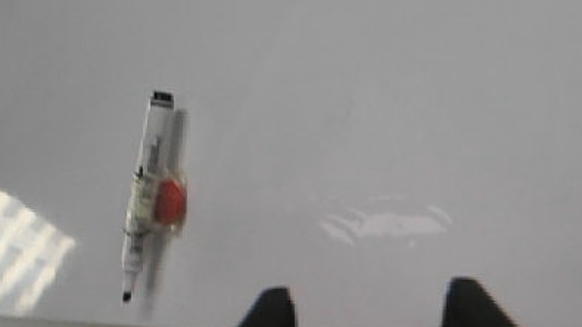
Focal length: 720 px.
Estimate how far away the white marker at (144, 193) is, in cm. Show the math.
True size ≈ 13.7 cm
Edge pixels: (123, 301), (164, 93)
Apparent size = √((164 - 123)² + (301 - 93)²) = 212 px
Depth = focal length × true size / apparent size = 720 × 13.7 / 212 = 46.5 cm
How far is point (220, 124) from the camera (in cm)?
45.4
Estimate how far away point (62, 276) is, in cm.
53.6
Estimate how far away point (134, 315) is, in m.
0.487
